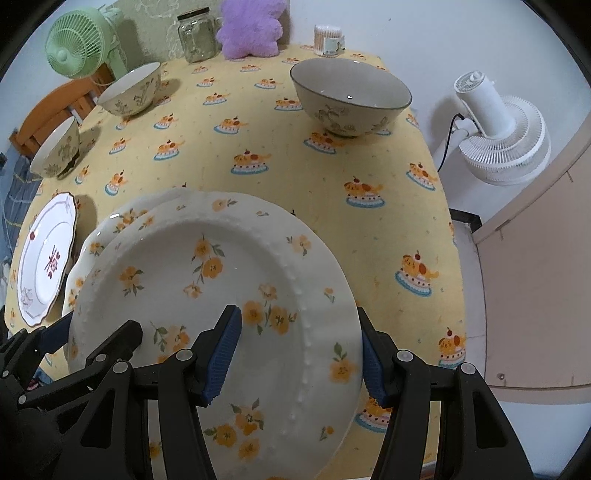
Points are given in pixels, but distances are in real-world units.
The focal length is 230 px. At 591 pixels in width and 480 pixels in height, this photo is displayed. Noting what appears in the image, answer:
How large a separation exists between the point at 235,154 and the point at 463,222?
1.296 m

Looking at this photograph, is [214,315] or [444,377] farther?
[214,315]

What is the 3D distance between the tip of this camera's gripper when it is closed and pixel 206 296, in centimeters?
5.7

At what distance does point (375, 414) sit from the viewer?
130 mm

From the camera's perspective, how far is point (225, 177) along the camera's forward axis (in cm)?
20.6

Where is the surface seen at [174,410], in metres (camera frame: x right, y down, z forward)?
(-0.035, 0.046, 0.048)

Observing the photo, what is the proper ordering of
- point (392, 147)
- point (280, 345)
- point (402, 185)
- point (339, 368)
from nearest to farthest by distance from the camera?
point (339, 368)
point (280, 345)
point (402, 185)
point (392, 147)

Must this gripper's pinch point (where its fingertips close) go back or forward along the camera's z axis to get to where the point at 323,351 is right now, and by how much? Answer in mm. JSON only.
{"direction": "back", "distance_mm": 39}

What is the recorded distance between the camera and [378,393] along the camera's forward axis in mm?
65

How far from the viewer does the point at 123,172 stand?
0.712 feet

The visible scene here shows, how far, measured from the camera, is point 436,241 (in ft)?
0.602

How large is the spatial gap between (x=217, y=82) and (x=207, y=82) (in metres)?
0.021

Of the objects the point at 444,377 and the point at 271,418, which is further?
the point at 271,418

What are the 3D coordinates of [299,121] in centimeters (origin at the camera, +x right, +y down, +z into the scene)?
(0.7, -15.7, 23.8)

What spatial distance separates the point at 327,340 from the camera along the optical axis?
0.092m

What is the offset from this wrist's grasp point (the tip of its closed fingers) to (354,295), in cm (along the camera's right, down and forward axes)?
(4.5, -0.5, 3.7)

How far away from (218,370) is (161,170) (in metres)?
0.229

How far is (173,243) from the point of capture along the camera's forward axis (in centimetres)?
14.0

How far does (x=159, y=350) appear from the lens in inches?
4.75

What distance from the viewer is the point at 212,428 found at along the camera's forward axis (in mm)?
95

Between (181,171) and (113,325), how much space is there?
167mm

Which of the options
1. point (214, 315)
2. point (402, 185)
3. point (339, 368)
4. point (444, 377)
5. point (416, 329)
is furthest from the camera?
point (402, 185)

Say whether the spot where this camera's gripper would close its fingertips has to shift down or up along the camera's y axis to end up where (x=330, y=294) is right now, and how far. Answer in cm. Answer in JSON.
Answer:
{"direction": "up", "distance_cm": 1.8}

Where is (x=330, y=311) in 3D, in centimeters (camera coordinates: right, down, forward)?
(1.6, 2.6, 9.8)

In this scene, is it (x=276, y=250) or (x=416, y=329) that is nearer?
(x=276, y=250)

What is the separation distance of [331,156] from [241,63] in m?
0.319

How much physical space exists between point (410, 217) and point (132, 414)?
235mm
